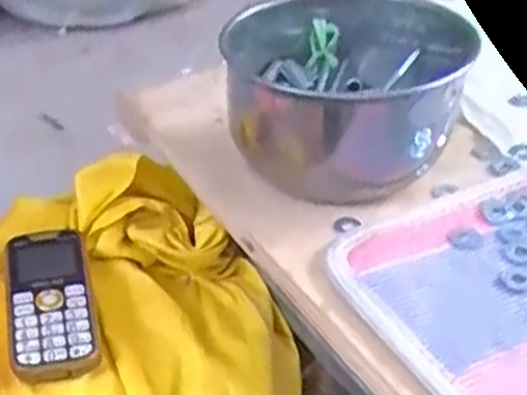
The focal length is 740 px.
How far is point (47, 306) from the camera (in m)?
0.516
